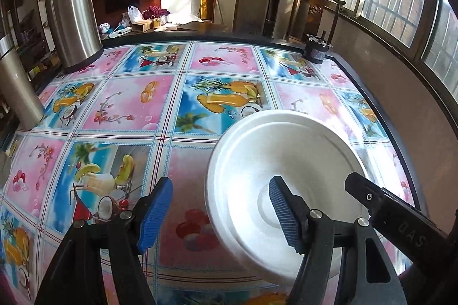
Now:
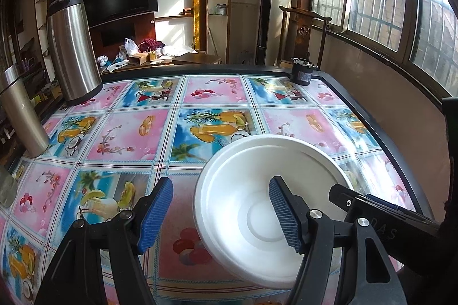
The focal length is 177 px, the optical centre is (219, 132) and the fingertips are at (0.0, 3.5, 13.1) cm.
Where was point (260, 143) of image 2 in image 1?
[275, 119]
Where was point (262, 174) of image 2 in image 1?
[276, 153]
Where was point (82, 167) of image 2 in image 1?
[77, 138]
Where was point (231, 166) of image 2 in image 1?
[244, 143]
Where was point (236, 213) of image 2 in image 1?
[246, 195]
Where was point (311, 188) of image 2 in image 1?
[327, 175]
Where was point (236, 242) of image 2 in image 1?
[246, 228]
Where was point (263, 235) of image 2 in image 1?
[274, 221]
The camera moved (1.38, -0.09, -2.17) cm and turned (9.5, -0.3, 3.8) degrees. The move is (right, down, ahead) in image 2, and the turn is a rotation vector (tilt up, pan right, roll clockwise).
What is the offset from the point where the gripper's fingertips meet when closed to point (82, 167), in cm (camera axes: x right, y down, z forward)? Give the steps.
Same point in image 1: (77, 138)
Lens distortion: too large to triangulate
Estimated depth: about 20.7 cm
Right of the camera: about -21.0 cm
Down from the camera: about 5.3 cm
Offset = (right, down, depth) - fingertips = (-21.0, 5.3, 20.7) - (0.0, 3.5, 13.1) = (-21.0, 1.8, 7.6) cm
If I closed now, would that point be between the fingertips? no
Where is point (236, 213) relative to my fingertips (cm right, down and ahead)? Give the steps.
Same point in image 1: (246, 195)
Lens distortion: small
Corrected for the turn = (246, 195) rotated by (-9.5, 0.3, -3.8) degrees = (255, 228)
Shift in x = 255 - 236 = 19 px
Pixels from centre = 255 - 219 = 36 px
Depth = (focal length * move right - pixels from centre * move ahead) / shift = (177 * 1.38 - 36 * (-2.17)) / 19 = (244.26 - (-78.12)) / 19 = 322.38 / 19 = 17.0 cm
Right of the camera: about 1.7 cm
Down from the camera: about 8.4 cm
Offset = (right, down, depth) - fingertips = (1.7, 8.4, 17.0) - (0.0, 3.5, 13.1) = (1.7, 4.9, 3.9) cm
If I closed now, would that point be between the fingertips? no
